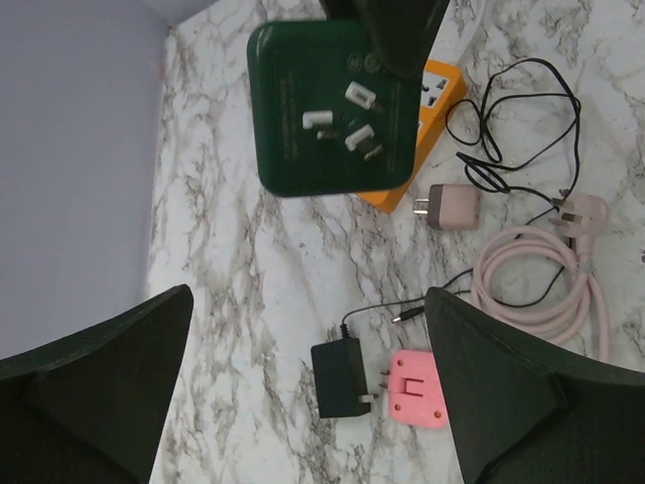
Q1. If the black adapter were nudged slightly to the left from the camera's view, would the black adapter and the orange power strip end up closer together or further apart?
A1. Further apart

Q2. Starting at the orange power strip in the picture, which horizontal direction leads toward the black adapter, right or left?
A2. Left

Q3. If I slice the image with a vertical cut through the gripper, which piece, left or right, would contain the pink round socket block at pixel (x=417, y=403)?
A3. Right

